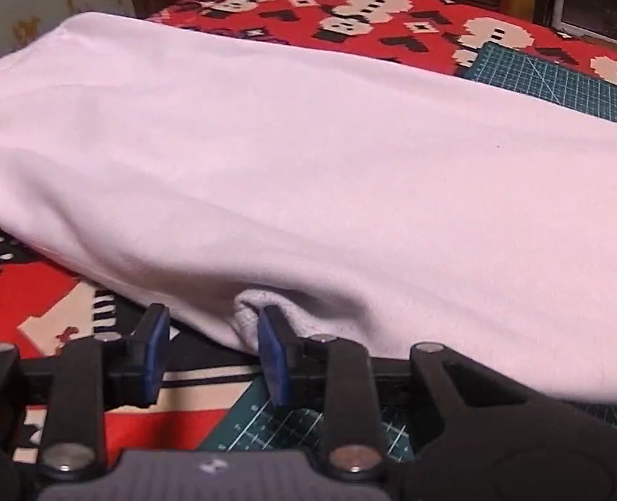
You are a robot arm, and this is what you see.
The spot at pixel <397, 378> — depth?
3.7 inches.
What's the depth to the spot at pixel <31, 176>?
9.3 inches.
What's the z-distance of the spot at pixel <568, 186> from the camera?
9.6 inches.
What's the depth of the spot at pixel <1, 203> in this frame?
9.4 inches.
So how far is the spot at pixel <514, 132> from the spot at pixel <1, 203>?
11.7 inches.
